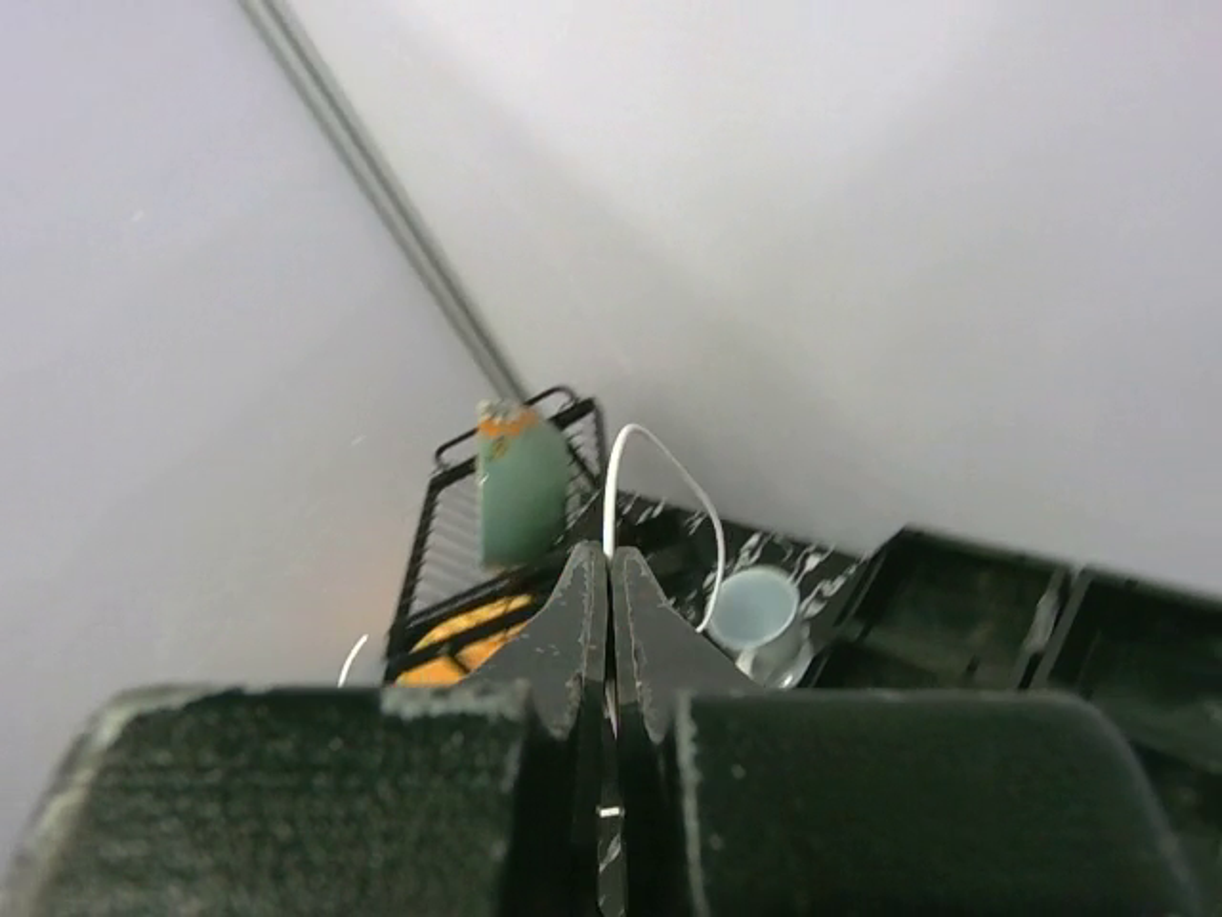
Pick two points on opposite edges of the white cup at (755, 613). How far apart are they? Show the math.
Physical span ≈ 9.6 cm
Edges: (726, 579), (796, 660)
Span in pixels = √((796 - 726)² + (660 - 579)²) = 107 px
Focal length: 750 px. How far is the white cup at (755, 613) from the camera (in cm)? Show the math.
Distance = focal length × physical span / span in pixels = 750 × 9.6 / 107 = 67.3 cm
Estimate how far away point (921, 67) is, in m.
0.400
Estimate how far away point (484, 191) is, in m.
0.720
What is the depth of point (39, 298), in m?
0.641
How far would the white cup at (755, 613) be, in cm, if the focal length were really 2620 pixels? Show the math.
Distance = focal length × physical span / span in pixels = 2620 × 9.6 / 107 = 235.1 cm
